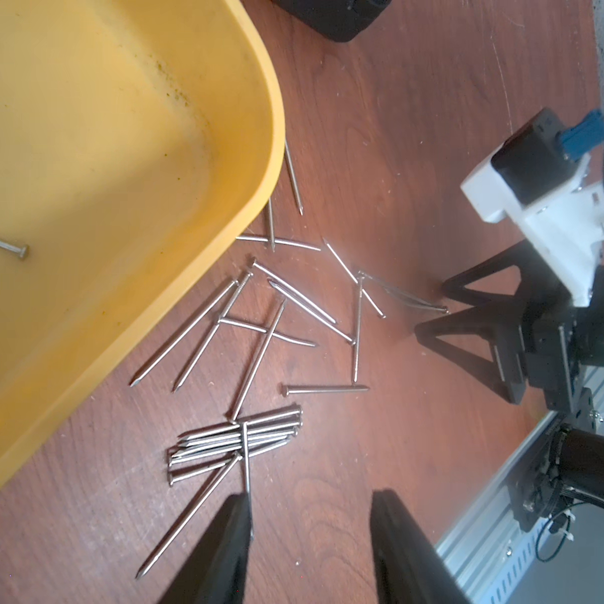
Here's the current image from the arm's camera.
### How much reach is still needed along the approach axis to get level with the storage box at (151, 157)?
4.8 inches

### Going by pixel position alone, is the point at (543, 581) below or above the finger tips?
below

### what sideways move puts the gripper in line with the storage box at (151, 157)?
left by 3.2 inches

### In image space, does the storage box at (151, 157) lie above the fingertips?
yes

